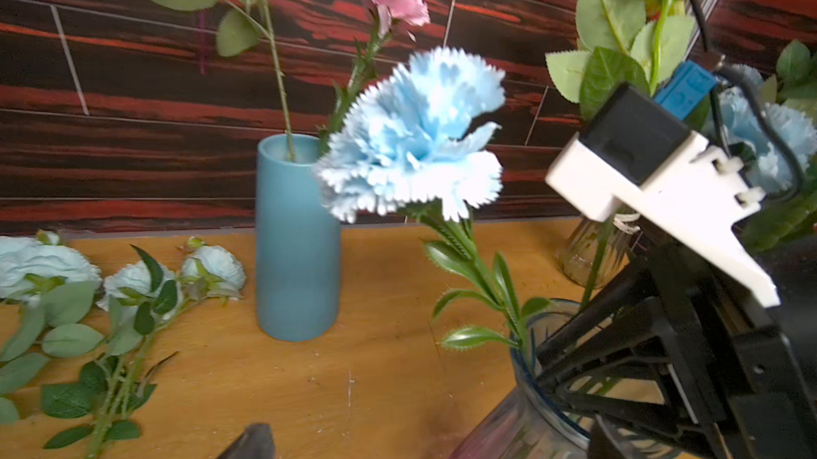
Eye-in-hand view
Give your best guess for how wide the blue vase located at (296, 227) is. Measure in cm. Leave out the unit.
8
